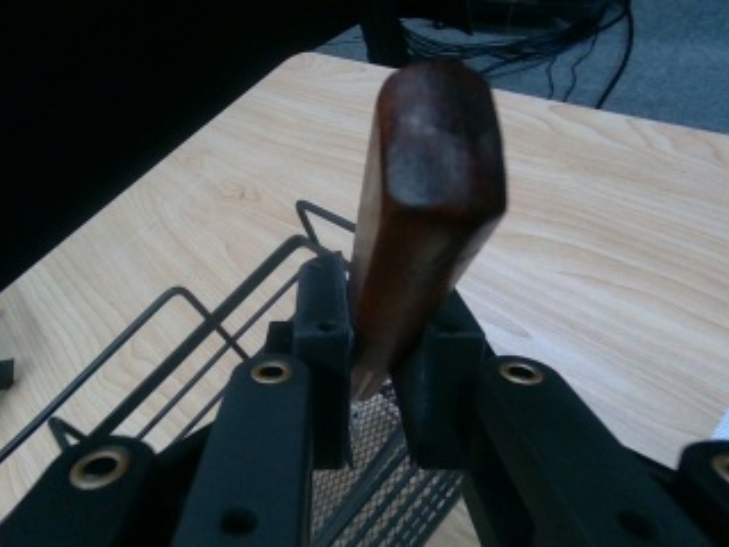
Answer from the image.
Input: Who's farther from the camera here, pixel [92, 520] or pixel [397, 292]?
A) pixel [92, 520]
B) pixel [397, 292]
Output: B
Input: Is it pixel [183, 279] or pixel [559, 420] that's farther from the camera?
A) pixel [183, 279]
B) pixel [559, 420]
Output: A
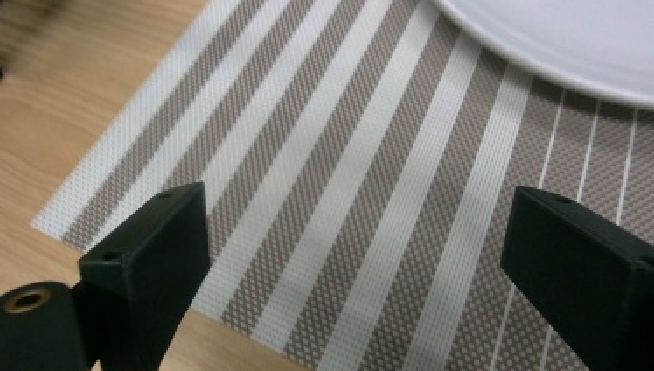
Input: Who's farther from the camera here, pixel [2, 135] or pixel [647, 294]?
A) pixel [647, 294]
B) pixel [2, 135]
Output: B
